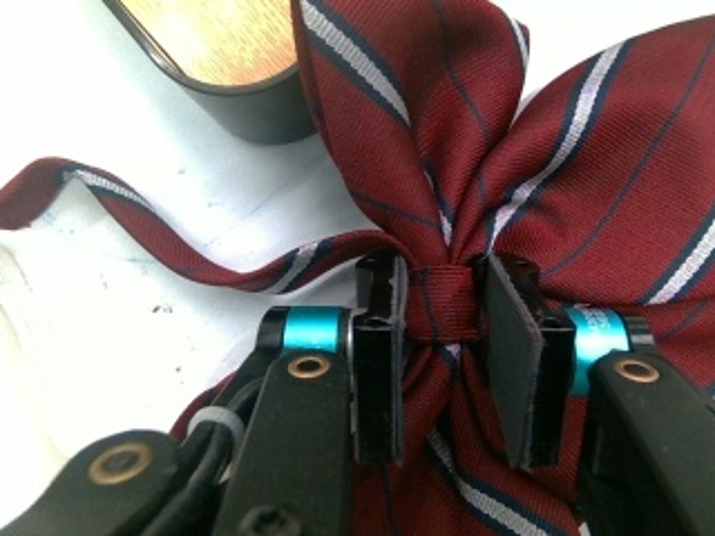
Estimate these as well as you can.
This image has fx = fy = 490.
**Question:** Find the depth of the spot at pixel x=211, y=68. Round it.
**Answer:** About 0.11 m.

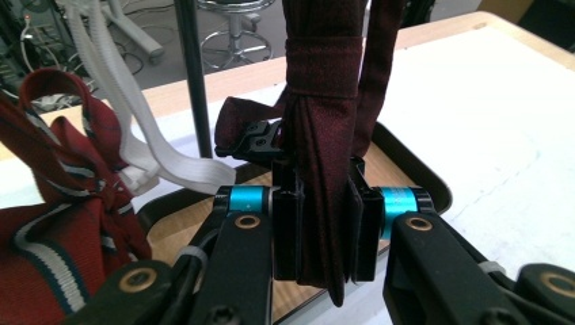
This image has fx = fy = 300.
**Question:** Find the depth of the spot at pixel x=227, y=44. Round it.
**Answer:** About 1.42 m.

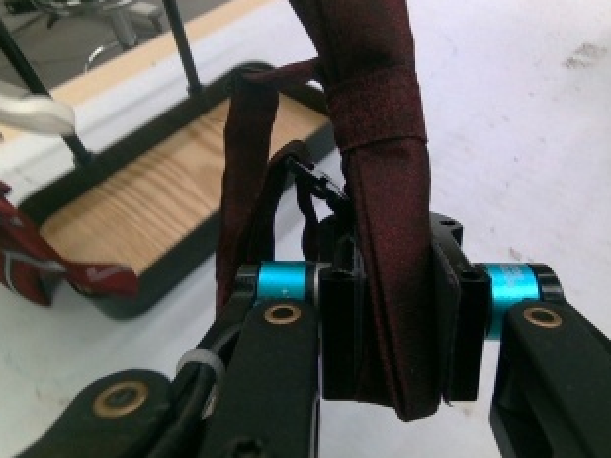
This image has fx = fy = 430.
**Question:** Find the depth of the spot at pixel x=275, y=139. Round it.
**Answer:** About 0.31 m.

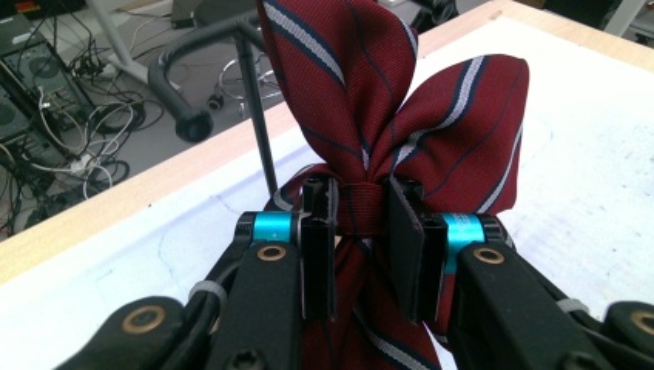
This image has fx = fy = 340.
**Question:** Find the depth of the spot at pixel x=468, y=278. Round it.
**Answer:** About 0.07 m.

